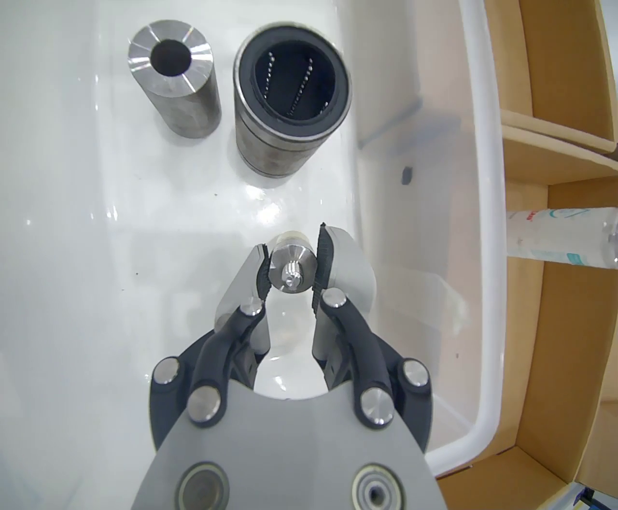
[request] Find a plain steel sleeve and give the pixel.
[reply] (174, 80)
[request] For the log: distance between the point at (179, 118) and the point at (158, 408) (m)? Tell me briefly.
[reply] About 0.135 metres.
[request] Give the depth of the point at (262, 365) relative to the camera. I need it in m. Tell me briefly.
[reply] About 0.172 metres.
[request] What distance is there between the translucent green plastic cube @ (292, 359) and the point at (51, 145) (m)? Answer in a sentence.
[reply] No translucent green plastic cube in view, so I can't say.
